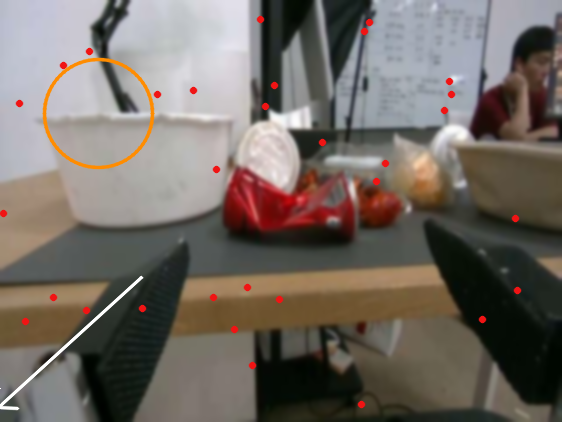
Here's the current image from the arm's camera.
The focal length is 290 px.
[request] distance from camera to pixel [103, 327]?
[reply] 0.073 metres.
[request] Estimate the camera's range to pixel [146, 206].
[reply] 0.303 metres.
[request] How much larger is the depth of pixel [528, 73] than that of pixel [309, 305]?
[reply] 1.361 metres.
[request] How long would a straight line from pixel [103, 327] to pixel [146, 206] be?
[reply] 0.251 metres.
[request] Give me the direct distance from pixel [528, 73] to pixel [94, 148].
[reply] 2.095 metres.
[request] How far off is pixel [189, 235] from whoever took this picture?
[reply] 0.301 metres.
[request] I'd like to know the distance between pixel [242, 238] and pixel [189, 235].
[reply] 0.059 metres.
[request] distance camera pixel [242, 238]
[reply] 0.287 metres.
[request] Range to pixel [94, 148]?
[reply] 0.277 metres.
